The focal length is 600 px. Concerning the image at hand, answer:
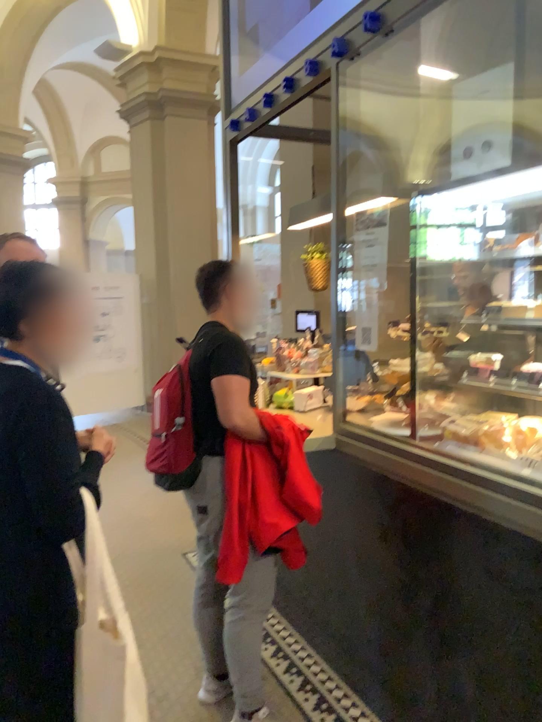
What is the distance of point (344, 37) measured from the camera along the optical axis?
2.23 metres

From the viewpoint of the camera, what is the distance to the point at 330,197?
2328 mm

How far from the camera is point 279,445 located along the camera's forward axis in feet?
6.80

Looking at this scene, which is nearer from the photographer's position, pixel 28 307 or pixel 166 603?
pixel 28 307

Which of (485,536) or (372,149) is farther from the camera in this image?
(372,149)

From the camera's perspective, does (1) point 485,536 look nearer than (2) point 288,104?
Yes

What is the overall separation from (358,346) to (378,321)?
0.40ft

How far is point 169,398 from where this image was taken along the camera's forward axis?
2137mm

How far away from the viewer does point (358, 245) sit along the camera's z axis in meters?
2.25

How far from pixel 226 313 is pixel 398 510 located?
949mm

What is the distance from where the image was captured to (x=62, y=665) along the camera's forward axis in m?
1.37

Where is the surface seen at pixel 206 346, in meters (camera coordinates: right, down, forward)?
(-0.23, -0.04, 2.08)

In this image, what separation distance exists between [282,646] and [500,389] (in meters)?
1.47

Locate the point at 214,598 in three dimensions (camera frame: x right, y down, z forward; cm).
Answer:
(-22, 91, 229)

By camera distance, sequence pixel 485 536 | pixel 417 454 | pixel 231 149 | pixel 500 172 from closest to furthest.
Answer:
1. pixel 485 536
2. pixel 500 172
3. pixel 417 454
4. pixel 231 149

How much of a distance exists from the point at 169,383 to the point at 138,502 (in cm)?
247

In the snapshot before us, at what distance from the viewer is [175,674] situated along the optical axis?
2453 mm

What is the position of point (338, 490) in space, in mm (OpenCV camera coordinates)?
(260, 516, 2354)

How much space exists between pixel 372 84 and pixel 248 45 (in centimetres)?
116

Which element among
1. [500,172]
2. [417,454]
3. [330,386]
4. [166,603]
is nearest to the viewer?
[500,172]

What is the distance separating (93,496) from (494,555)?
1051 millimetres

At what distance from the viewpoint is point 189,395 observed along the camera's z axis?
2121 mm

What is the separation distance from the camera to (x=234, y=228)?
10.9ft
